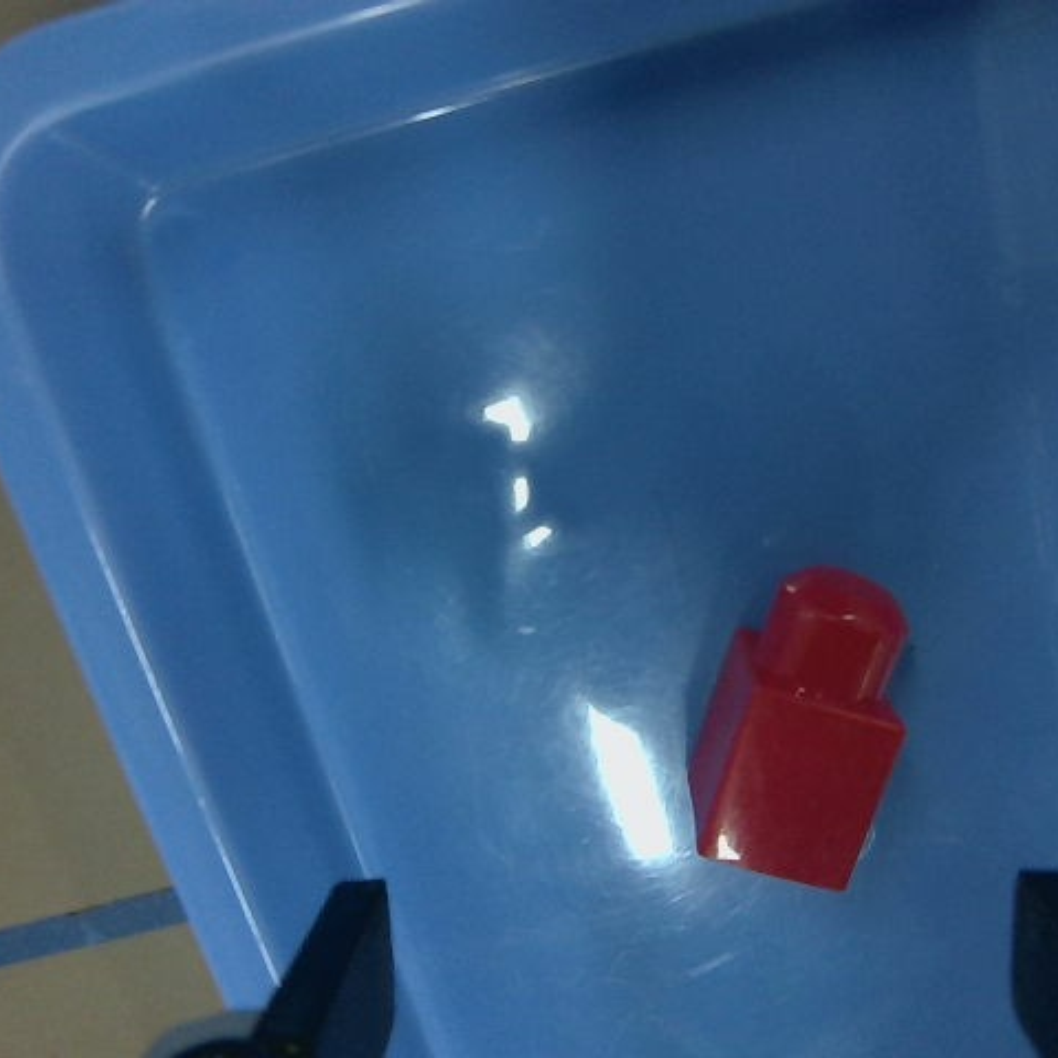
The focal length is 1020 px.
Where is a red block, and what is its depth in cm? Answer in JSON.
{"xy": [803, 737], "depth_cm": 19.1}
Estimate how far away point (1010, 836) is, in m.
0.231
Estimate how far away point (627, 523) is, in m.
0.211
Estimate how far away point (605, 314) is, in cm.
20.0
